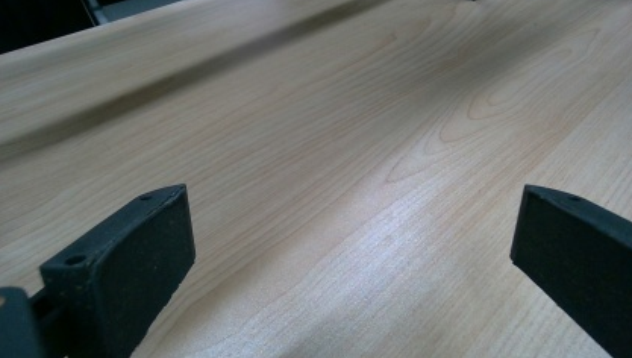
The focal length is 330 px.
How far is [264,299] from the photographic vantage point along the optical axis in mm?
130

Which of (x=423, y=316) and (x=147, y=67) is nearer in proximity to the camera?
(x=423, y=316)

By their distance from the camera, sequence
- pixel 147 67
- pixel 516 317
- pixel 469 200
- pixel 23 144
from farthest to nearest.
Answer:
pixel 147 67
pixel 23 144
pixel 469 200
pixel 516 317

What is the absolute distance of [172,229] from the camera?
8.4 centimetres

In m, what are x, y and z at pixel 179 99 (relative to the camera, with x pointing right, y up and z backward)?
(-0.107, 0.063, -0.259)

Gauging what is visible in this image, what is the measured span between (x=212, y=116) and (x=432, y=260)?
0.576 ft

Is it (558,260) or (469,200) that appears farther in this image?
(469,200)

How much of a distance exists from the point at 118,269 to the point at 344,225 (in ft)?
0.333

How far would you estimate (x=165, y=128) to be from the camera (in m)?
0.230

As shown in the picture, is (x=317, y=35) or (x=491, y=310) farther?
(x=317, y=35)

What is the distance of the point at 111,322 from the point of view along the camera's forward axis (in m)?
0.063

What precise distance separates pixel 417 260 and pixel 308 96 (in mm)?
148

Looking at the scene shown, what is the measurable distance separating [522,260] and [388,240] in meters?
0.064

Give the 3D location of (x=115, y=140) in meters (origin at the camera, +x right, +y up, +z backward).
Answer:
(-0.138, 0.027, -0.227)

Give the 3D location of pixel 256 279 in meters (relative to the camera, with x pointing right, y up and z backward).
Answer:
(-0.024, -0.042, -0.137)

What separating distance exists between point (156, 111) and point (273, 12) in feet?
0.692

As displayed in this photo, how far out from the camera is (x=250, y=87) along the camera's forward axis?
0.850ft

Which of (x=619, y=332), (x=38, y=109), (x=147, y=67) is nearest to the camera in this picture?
(x=619, y=332)

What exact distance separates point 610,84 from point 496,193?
0.443 ft

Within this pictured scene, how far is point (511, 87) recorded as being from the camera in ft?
0.717

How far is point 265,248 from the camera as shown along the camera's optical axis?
5.82 inches

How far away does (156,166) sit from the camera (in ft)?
0.657

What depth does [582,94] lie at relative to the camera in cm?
20.3
